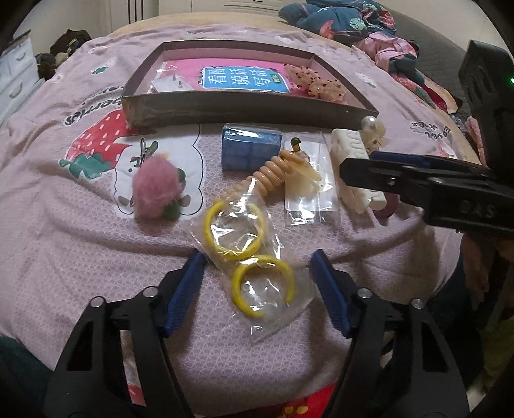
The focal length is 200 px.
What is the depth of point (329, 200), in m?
0.139
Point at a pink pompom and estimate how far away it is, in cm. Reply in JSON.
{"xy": [156, 185], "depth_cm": 10.6}
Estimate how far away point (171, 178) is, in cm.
11.4
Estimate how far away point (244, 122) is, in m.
0.191
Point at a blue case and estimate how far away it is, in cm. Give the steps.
Pixel: (247, 147)
Edges: (222, 146), (278, 152)
Size in pixels = sqrt((278 - 222)^2 + (152 - 146)^2) = 56 px
Physical size: about 4.0 cm
Depth = focal length * physical size / size in pixels = 200 * 4.0 / 56 = 14.3 cm
